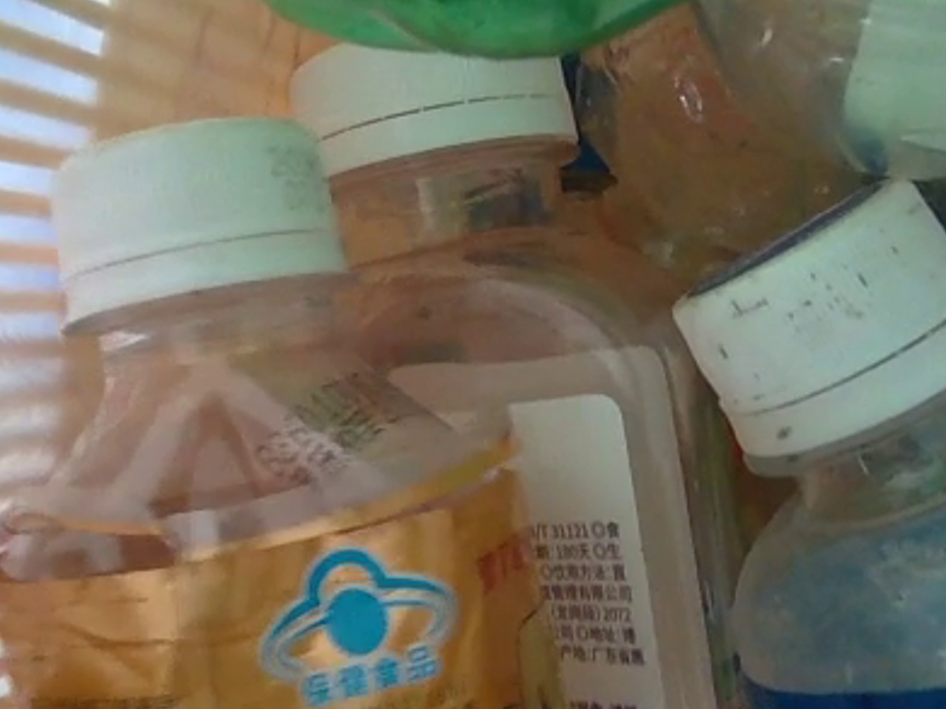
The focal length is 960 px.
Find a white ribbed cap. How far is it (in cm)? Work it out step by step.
Location: (378, 105)
Edges: (295, 116), (561, 80)
Span in pixels = √((561 − 295)² + (116 − 80)²) = 268 px
Actual span ≈ 3.7 cm
Depth = focal length × actual span / span in pixels = 960 × 3.7 / 268 = 13.3 cm
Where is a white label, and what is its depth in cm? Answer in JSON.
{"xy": [577, 475], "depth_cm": 11.6}
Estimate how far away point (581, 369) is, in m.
0.117
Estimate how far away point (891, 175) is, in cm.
10.8
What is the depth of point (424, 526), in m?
0.086
